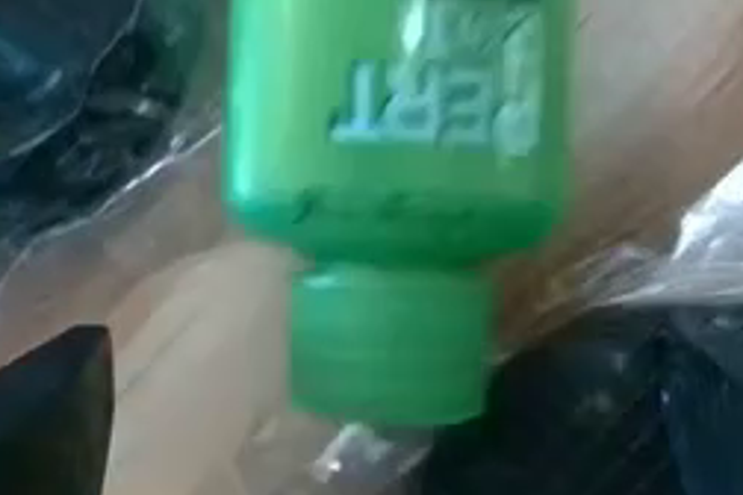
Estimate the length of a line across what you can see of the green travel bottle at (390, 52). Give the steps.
Actual size ≈ 3.6 cm
Edge pixels: (227, 47), (569, 58)
Size in the image = sqrt((569 - 227)^2 + (58 - 47)^2) = 342 px
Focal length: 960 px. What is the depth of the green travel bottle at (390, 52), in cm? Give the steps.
Distance from the camera = focal length * actual size / size in the image = 960 * 3.6 / 342 = 10.1 cm
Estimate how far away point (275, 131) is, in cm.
9.6
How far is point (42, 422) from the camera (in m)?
0.086
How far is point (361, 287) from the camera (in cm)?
9.7
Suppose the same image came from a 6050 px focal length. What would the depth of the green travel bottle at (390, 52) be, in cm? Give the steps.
Distance from the camera = focal length * actual size / size in the image = 6050 * 3.6 / 342 = 63.7 cm
